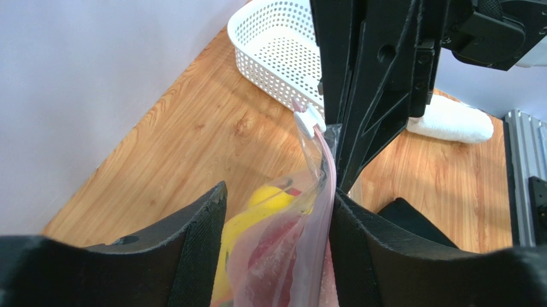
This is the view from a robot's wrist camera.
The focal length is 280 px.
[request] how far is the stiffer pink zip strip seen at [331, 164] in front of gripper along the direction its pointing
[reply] The stiffer pink zip strip seen at [331, 164] is 0.5cm ahead.
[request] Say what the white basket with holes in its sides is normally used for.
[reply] holding or storing items
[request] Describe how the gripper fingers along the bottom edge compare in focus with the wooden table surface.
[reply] The fingers along the bottom edge look blurrier than the table surface.
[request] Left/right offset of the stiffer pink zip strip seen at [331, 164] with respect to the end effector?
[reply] 2.8cm right, approximately.
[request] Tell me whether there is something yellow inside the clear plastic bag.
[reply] yes, there is
